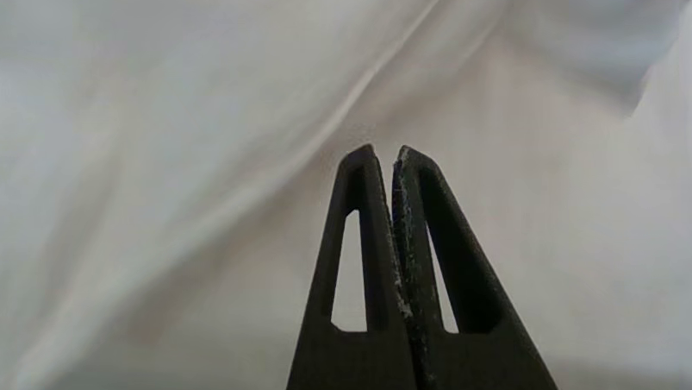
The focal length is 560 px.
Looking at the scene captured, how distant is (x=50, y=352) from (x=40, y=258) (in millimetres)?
40

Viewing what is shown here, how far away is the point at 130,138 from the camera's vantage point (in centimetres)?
23.7

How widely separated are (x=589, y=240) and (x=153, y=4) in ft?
0.845

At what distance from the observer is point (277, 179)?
0.240 m

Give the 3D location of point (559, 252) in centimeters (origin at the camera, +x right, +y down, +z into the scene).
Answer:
(12.2, 3.2, 31.6)

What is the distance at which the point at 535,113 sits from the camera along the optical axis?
338 millimetres

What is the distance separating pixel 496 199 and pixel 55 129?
0.752ft

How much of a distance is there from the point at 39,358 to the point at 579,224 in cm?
28.1

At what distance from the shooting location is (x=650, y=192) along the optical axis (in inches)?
12.74

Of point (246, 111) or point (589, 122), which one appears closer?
point (246, 111)

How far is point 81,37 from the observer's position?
8.91 inches

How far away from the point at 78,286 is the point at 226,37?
0.121m

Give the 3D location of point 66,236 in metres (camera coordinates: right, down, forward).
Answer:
(-0.117, 0.017, 0.234)

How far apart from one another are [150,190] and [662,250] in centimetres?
27.7

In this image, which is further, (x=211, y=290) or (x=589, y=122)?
(x=589, y=122)

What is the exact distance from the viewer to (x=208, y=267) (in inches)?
9.31

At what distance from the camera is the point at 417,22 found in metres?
0.243

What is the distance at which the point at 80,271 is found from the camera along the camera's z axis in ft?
0.773

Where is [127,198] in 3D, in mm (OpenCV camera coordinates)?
(-93, 1, 238)

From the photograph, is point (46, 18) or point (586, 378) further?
point (586, 378)

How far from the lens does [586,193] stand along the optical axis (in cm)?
32.4
